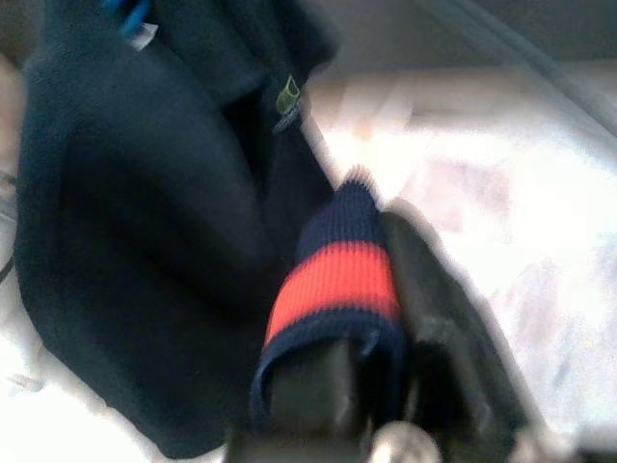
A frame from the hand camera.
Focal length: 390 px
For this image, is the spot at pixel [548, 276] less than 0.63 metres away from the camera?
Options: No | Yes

No

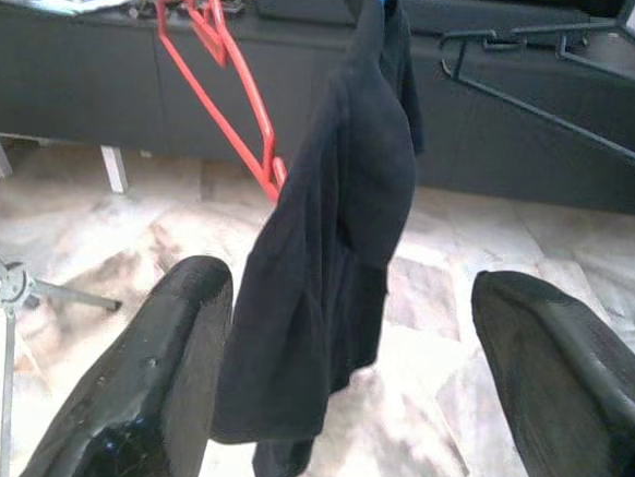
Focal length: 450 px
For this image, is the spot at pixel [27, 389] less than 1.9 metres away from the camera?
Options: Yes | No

Yes

